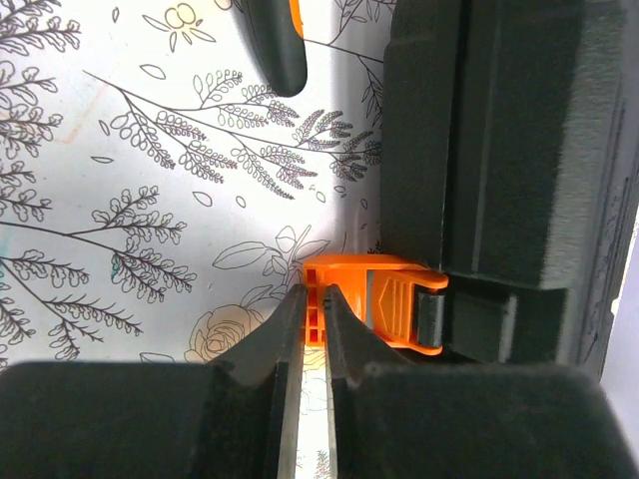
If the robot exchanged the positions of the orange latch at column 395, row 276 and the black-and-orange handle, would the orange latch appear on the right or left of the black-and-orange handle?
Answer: left
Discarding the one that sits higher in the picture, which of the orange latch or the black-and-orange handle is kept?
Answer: the orange latch
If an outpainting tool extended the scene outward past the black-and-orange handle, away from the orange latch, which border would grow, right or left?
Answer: left
